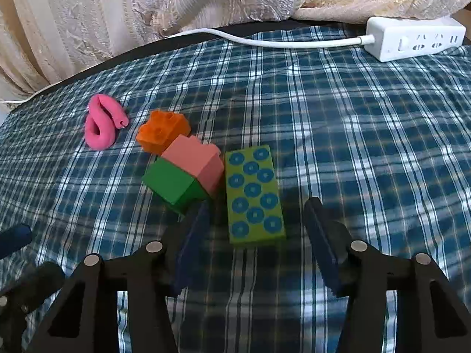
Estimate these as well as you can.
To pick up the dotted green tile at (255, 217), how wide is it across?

The dotted green tile at (255, 217): about 1.1 in.

